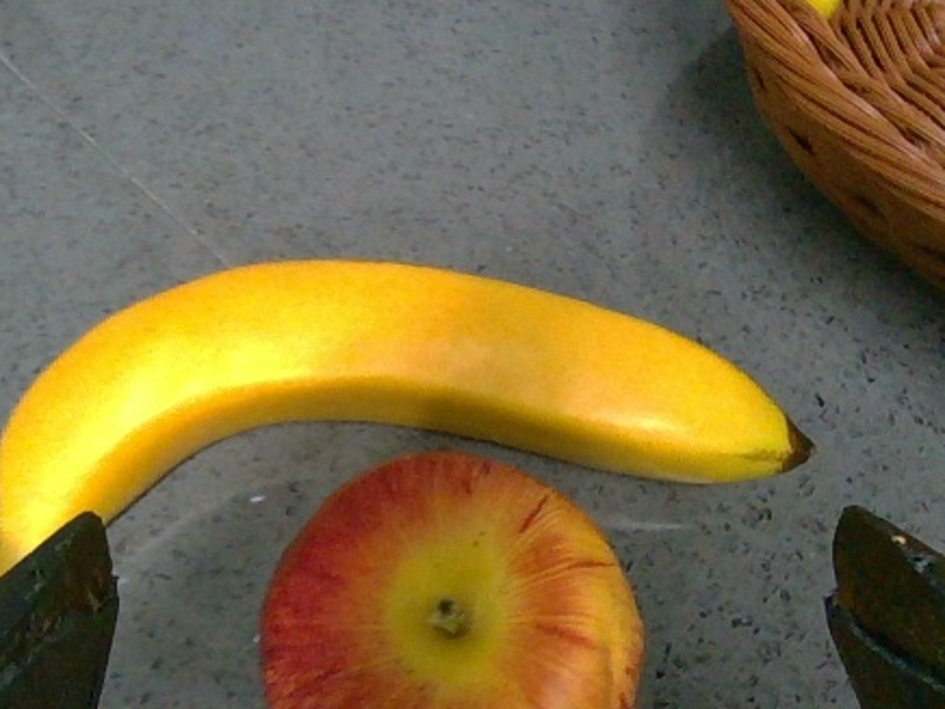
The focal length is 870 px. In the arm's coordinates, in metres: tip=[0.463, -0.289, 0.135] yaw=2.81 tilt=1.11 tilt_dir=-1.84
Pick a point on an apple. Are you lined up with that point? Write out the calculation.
Apple: pixel (454, 647)
Where the gripper would land, going straight down: (458, 629)
Error right in the picture ≈ -0.001 m
Error up in the picture ≈ -0.003 m
Picture right, in the arm's axes = (cos(yaw), sin(yaw)) = (cos(2.81), sin(2.81)) = (-0.946, 0.326)
Picture up, in the arm's axes = (-sin(yaw), cos(yaw)) = (-0.326, -0.946)
Move = error right × picture right + error up × picture up = -0.001 × (-0.946, 0.326) + (-0.003) × (-0.326, -0.946) = (0.002, 0.003) m
Target = tip + move = (0.463, -0.289) + (0.002, 0.003) = (0.465, -0.286) m
Length of the move = √(0.002² + 0.003²) = 0.004 m
Lined up (within 0.02 m)? 0.004 < 0.02, so yes
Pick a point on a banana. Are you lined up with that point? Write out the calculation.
Banana: pixel (380, 363)
Where the gripper would land, going straight down: (458, 629)
Error right in the picture ≈ -0.016 m
Error up in the picture ≈ 0.068 m
Picture right, in the arm's axes = (cos(yaw), sin(yaw)) = (cos(2.81), sin(2.81)) = (-0.946, 0.326)
Picture up, in the arm's axes = (-sin(yaw), cos(yaw)) = (-0.326, -0.946)
Move = error right × picture right + error up × picture up = -0.016 × (-0.946, 0.326) + 0.068 × (-0.326, -0.946) = (-0.007, -0.070) m
Target = tip + move = (0.463, -0.289) + (-0.007, -0.070) = (0.456, -0.359) m
Length of the move = √((-0.007)² + (-0.070)²) = 0.070 m
Lined up (within 0.02 m)? 0.070 ≥ 0.02, so no
